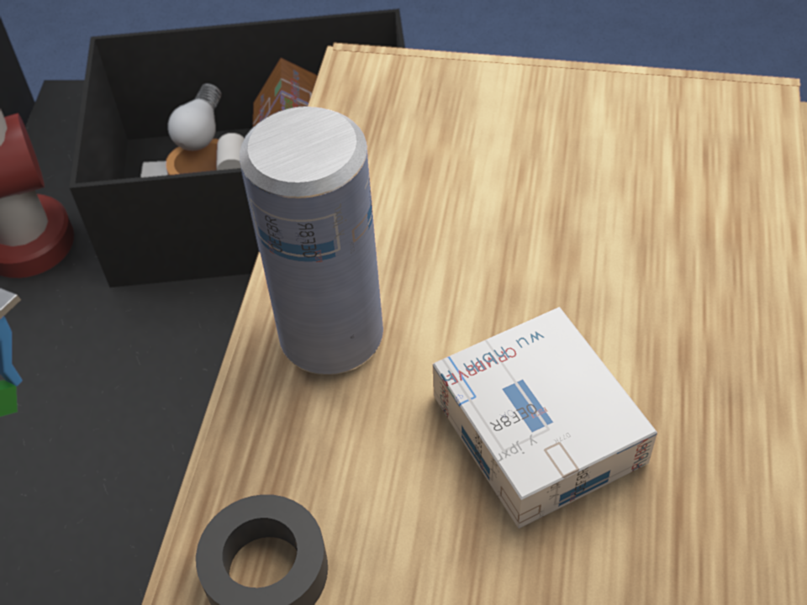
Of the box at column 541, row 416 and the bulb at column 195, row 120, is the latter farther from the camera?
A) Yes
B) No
A) Yes
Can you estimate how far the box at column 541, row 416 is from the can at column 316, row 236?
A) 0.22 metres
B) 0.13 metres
B) 0.13 metres
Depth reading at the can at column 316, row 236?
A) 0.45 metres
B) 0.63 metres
A) 0.45 metres
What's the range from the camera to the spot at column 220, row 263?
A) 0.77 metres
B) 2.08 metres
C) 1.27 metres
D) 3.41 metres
C) 1.27 metres
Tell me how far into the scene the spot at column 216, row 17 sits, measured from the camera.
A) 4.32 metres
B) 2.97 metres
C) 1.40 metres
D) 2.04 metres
B) 2.97 metres
